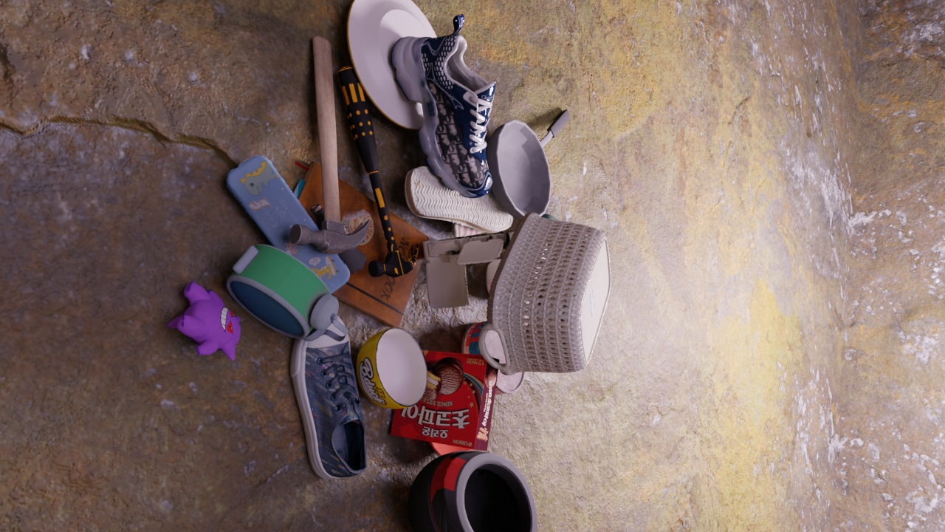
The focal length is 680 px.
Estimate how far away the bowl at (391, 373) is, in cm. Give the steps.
Opposite edges: (391, 327), (391, 409)
True size parallel to the image plane ≈ 11.9 cm
Size in pixels = 409 − 327 = 82 px
Distance from the camera = focal length × true size ÷ size in pixels = 680 × 11.9 ÷ 82 = 98.7 cm
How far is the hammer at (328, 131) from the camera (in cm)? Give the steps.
Opposite edges: (327, 39), (303, 245)
True size parallel to the image plane ≈ 28.9 cm
Size in pixels = √((327 − 303)² + (245 − 39)²) = 207 px
Distance from the camera = focal length × true size ÷ size in pixels = 680 × 28.9 ÷ 207 = 94.9 cm
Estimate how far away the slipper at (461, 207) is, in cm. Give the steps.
Opposite edges: (405, 181), (510, 227)
True size parallel to the image plane ≈ 19.2 cm
Size in pixels = √((510 − 405)² + (227 − 181)²) = 115 px
Distance from the camera = focal length × true size ÷ size in pixels = 680 × 19.2 ÷ 115 = 113.5 cm
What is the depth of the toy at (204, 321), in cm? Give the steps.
Opposite edges: (167, 324), (235, 355)
True size parallel to the image plane ≈ 9.1 cm
Size in pixels = √((235 − 167)² + (355 − 324)²) = 75 px
Distance from the camera = focal length × true size ÷ size in pixels = 680 × 9.1 ÷ 75 = 82.5 cm
